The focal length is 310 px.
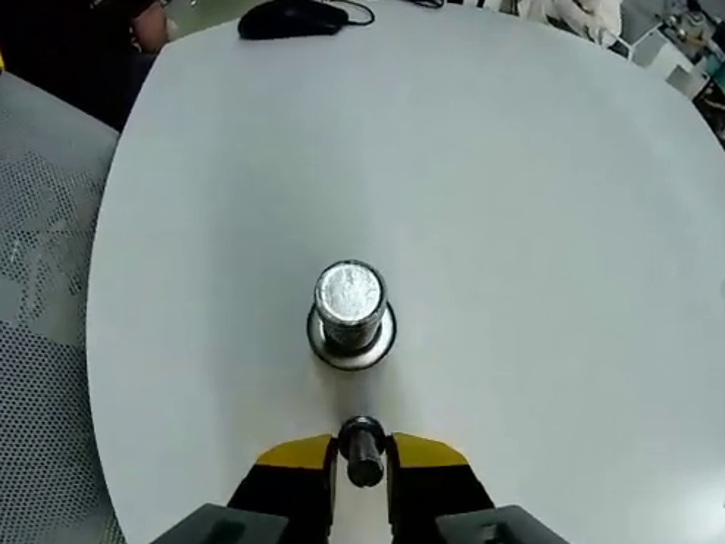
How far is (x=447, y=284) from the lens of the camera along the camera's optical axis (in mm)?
154

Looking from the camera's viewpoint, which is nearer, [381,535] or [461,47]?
[381,535]

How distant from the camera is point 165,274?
0.151 meters

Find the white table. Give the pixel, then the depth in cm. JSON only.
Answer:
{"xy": [550, 213], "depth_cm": 17.3}

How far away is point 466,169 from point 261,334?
0.503 feet

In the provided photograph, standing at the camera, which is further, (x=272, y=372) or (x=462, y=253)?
(x=462, y=253)

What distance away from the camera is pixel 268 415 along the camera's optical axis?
128mm

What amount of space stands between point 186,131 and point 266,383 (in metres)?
0.193

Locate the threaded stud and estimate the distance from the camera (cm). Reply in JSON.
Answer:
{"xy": [350, 299], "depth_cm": 7.8}

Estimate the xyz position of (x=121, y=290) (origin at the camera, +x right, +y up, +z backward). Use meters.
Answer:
(-0.146, -0.007, -0.147)

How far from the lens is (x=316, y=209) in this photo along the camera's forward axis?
166 millimetres

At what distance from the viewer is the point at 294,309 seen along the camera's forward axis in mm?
147

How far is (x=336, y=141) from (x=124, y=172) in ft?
0.543

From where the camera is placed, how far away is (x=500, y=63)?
0.781 feet

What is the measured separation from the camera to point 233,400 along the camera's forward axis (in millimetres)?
130

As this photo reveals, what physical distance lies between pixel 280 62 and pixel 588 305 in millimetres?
300

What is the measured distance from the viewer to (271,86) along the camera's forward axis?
0.685ft

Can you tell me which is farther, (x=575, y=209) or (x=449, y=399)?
(x=575, y=209)

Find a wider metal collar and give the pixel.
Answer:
(353,343)

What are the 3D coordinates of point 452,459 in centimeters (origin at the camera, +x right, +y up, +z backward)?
(3.0, -5.9, -8.3)

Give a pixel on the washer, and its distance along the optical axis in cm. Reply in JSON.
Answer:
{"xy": [362, 446], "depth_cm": 9.7}
